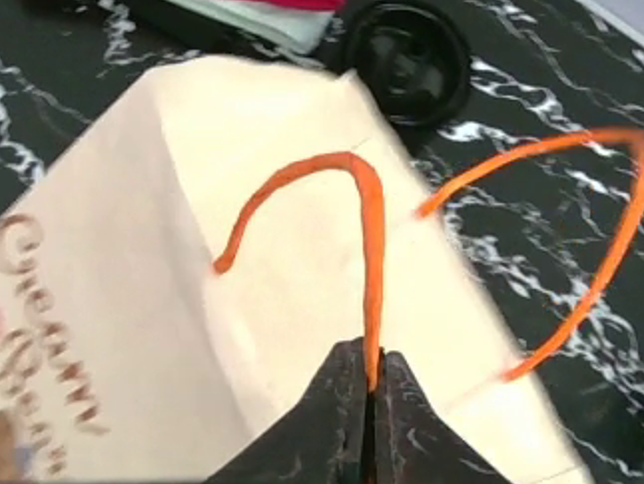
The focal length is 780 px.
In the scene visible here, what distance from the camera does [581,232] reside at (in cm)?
58.7

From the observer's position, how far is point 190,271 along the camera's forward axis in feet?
0.722

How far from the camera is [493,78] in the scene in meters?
0.616

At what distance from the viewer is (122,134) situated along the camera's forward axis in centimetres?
23.9

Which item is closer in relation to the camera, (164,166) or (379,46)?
(164,166)

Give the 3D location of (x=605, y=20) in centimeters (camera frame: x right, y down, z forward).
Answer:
(24.6, -19.3, 66.2)

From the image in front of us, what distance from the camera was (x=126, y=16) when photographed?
563mm

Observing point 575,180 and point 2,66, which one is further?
point 575,180

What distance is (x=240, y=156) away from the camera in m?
0.239

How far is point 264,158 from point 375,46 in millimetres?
287

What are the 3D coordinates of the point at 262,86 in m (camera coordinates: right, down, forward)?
(-0.019, -0.050, 0.255)

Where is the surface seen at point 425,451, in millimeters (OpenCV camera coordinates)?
(12, 25, 90)

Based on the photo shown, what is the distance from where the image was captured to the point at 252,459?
0.089 metres

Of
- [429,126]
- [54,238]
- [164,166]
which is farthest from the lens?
[429,126]

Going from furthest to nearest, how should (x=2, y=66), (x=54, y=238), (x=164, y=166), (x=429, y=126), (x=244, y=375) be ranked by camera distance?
(x=2, y=66) > (x=429, y=126) > (x=54, y=238) > (x=164, y=166) > (x=244, y=375)

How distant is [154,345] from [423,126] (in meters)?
0.307

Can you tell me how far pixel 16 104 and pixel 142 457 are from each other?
362 millimetres

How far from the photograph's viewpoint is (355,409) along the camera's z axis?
4.21 inches

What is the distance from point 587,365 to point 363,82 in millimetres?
260

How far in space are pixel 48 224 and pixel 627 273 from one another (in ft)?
1.510

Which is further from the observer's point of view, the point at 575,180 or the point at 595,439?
the point at 575,180

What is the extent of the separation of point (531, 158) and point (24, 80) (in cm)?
36.7

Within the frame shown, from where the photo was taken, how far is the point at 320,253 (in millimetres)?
237
